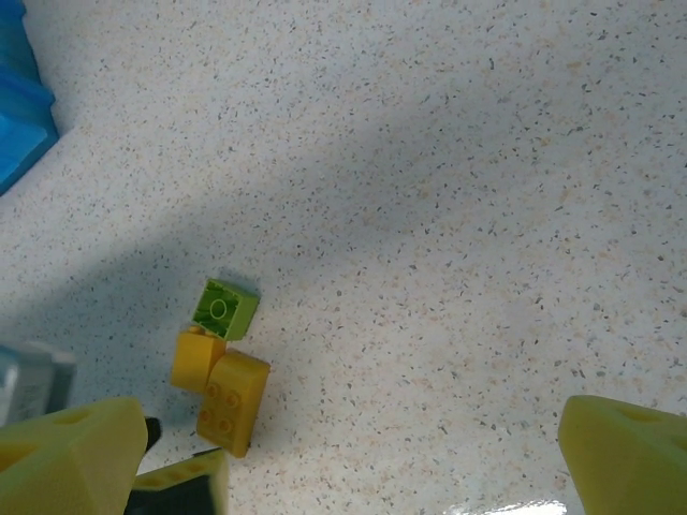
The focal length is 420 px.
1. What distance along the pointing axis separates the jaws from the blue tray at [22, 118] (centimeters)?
About 30.7 centimeters.
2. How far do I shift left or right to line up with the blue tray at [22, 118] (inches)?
Left 11.1 inches.
